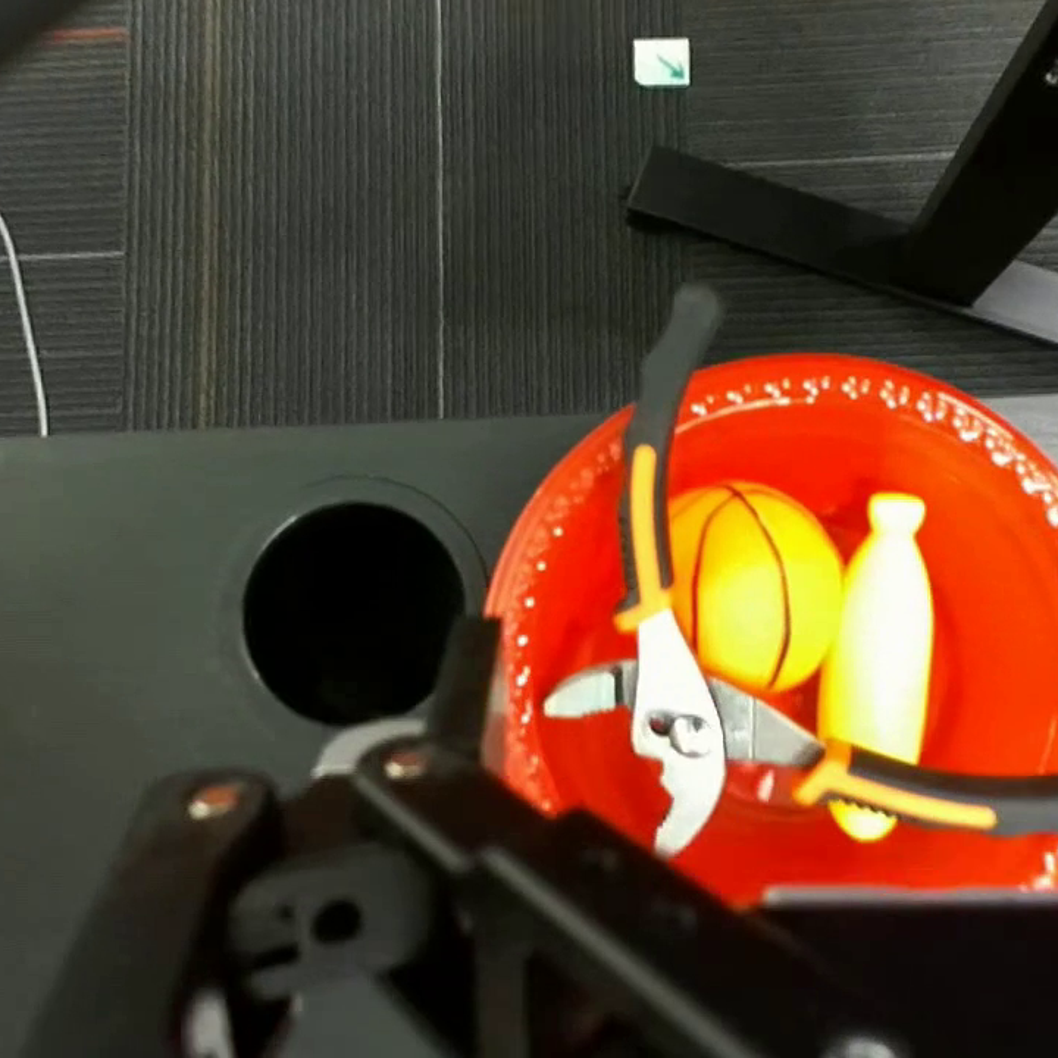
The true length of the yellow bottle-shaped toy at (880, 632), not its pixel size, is 2.8 inches.
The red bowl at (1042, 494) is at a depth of 11.3 inches.
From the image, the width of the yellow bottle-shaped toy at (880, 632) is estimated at 1.1 inches.
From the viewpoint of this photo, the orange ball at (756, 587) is 11.1 inches away.
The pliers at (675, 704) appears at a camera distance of 11.0 inches.
